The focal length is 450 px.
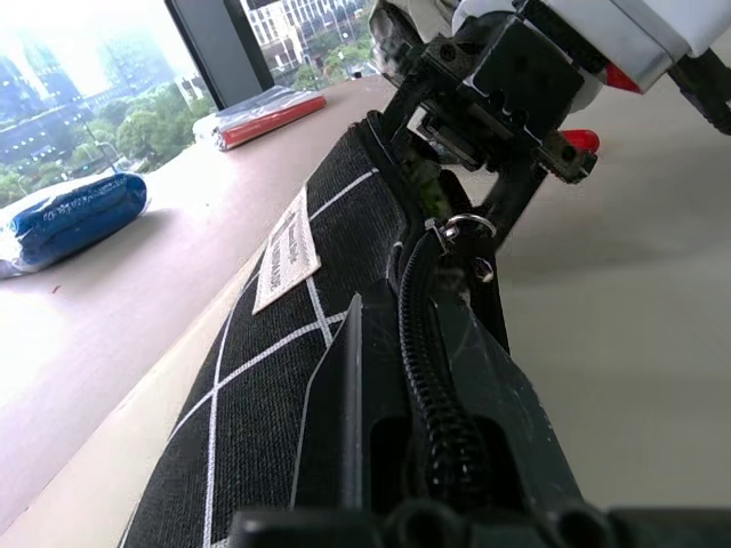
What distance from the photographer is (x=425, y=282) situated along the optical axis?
3.37 inches

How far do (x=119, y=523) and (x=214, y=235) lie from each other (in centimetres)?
24.1

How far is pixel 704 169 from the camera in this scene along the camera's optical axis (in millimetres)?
210

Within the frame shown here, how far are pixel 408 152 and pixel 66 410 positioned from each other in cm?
21.5

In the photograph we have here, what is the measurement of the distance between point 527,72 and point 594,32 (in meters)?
0.020

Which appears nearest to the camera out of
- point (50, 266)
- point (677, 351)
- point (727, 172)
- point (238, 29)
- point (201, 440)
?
point (201, 440)

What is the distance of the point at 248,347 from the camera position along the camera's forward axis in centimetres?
13.0

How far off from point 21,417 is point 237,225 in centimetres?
19.1

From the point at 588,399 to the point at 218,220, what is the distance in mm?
330

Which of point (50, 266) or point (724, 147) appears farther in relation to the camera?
point (50, 266)

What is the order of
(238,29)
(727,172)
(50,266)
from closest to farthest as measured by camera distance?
(727,172) → (50,266) → (238,29)

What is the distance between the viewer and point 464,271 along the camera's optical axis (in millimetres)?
125

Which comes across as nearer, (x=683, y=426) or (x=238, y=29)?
(x=683, y=426)

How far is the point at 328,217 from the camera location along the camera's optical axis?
14.5 cm

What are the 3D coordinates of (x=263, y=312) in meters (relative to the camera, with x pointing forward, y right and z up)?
(0.137, -0.030, -0.012)

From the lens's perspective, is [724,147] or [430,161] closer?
[430,161]

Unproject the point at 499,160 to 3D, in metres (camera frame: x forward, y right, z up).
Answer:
(0.162, 0.049, 0.040)

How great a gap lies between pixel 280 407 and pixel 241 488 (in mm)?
19

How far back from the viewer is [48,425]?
0.223 m

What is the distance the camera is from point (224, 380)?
0.413 feet

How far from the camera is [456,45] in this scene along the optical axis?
0.146 meters

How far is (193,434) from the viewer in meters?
0.119

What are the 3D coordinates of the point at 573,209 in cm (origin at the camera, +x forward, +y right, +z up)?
(22.1, 10.3, 3.1)
